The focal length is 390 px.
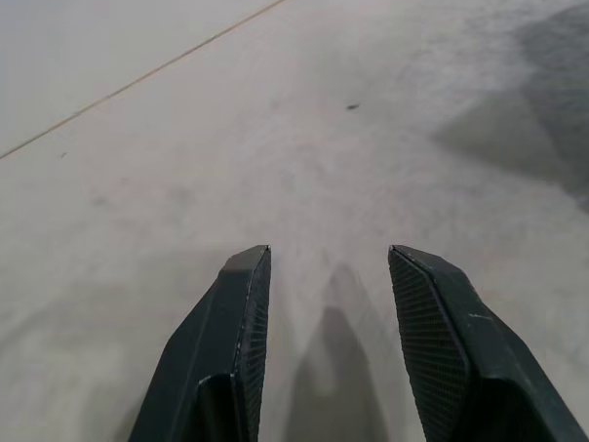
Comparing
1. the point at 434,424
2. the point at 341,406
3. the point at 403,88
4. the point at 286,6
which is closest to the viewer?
the point at 434,424

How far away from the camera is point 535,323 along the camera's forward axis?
10.8 cm

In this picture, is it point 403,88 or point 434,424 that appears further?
point 403,88

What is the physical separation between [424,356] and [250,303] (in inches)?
1.50

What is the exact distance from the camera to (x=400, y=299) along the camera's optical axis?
0.098 m

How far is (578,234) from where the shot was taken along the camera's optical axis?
0.407 feet

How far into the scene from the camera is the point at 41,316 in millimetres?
134

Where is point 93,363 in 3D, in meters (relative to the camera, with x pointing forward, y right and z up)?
(0.118, -0.063, -0.044)

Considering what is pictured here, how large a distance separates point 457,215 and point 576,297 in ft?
0.142

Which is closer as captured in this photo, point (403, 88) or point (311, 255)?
point (311, 255)

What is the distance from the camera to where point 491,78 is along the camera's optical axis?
0.186 m

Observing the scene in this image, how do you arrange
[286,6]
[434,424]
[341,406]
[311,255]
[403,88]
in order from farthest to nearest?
1. [286,6]
2. [403,88]
3. [311,255]
4. [341,406]
5. [434,424]

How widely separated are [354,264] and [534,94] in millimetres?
123

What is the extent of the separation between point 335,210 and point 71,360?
0.102m

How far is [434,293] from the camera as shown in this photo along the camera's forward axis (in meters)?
0.072

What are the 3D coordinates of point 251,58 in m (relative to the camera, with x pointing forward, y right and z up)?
(0.235, -0.027, 0.100)

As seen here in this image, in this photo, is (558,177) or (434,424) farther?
(558,177)

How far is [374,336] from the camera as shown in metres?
0.110

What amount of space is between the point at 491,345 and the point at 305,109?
0.153 m

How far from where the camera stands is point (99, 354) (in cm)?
12.0

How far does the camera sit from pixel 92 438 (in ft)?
0.337

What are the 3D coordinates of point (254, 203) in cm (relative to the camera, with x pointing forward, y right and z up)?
(15.6, -1.6, 0.7)

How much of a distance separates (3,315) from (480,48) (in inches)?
9.83
